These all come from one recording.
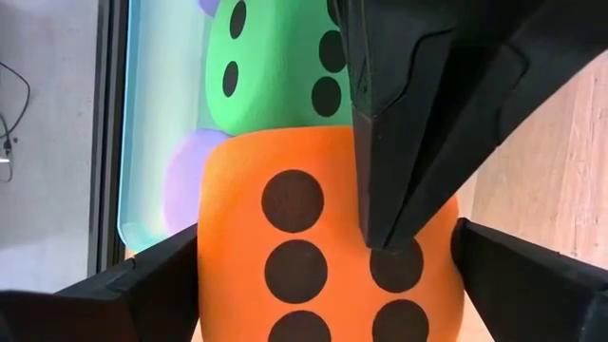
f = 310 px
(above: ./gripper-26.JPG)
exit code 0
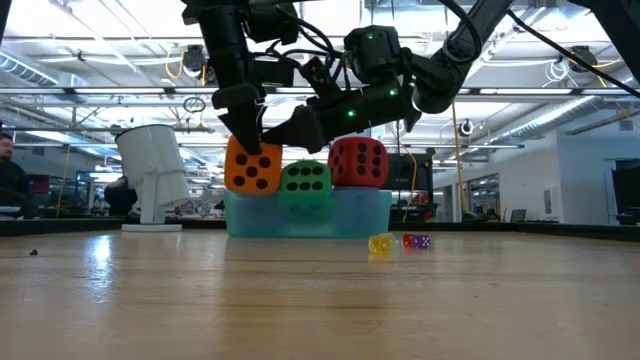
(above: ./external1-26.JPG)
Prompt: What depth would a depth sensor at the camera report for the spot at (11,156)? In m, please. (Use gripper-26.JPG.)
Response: 1.56 meters.

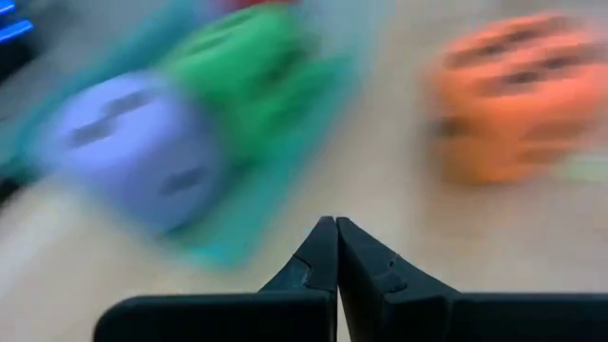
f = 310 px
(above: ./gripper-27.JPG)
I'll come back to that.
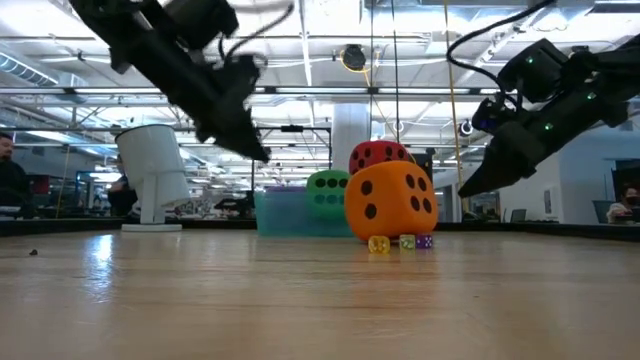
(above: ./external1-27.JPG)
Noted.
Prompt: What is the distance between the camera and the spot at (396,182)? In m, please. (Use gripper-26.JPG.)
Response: 0.08 meters.

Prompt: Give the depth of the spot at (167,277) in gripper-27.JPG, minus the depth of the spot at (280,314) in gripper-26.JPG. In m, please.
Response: 0.12 meters.

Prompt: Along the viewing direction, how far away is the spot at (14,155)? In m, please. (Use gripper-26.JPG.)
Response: 1.55 meters.

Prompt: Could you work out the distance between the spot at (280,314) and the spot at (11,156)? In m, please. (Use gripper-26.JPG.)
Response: 2.10 meters.

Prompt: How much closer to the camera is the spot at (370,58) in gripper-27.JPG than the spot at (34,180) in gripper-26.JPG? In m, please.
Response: 1.20 meters.

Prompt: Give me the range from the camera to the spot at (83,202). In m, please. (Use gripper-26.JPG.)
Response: 1.42 meters.

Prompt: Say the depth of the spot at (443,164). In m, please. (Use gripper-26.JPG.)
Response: 0.07 meters.

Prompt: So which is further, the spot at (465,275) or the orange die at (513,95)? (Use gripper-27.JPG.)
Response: The spot at (465,275).

